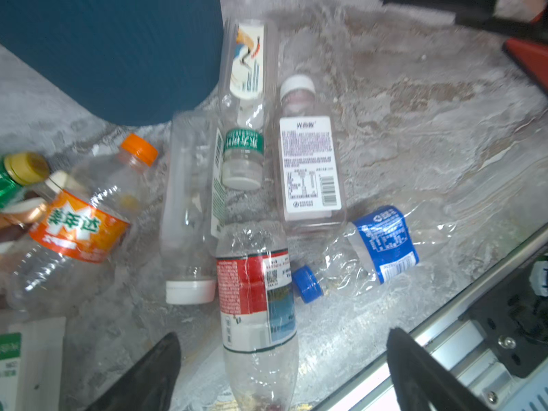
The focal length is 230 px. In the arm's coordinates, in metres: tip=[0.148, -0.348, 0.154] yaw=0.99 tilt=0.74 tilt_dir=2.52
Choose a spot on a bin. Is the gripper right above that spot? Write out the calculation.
Bin: at (104, 53)
Spot straight below the gripper: (276, 316)
Gap right in the image ≈ -0.136 m
Gap up in the image ≈ 0.183 m
Image right, in the arm's axes = (cos(yaw), sin(yaw)) = (cos(0.99), sin(0.99)) = (0.549, 0.836)
Image up, in the arm's axes = (-sin(yaw), cos(yaw)) = (-0.836, 0.549)
Move = gap right × image right + gap up × image up = -0.136 × (0.549, 0.836) + 0.183 × (-0.836, 0.549) = (-0.228, -0.013) m
Target = tip + move = (0.148, -0.348) + (-0.228, -0.013) = (-0.080, -0.361) m
Distance to move = √((-0.228)² + (-0.013)²) = 0.228 m
Lined up (within 0.02 m)? 0.228 ≥ 0.02, so no
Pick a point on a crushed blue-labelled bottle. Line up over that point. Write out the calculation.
Crushed blue-labelled bottle: at (381, 245)
Spot straight below the gripper: (276, 316)
Gap right in the image ≈ 0.097 m
Gap up in the image ≈ 0.053 m
Image right, in the arm's axes = (cos(yaw), sin(yaw)) = (cos(0.99), sin(0.99)) = (0.549, 0.836)
Image up, in the arm's axes = (-sin(yaw), cos(yaw)) = (-0.836, 0.549)
Move = gap right × image right + gap up × image up = 0.097 × (0.549, 0.836) + 0.053 × (-0.836, 0.549) = (0.009, 0.110) m
Target = tip + move = (0.148, -0.348) + (0.009, 0.110) = (0.157, -0.238) m
Distance to move = √(0.009² + 0.110²) = 0.110 m
Lined up before moving (within 0.02 m)? 0.110 ≥ 0.02, so no
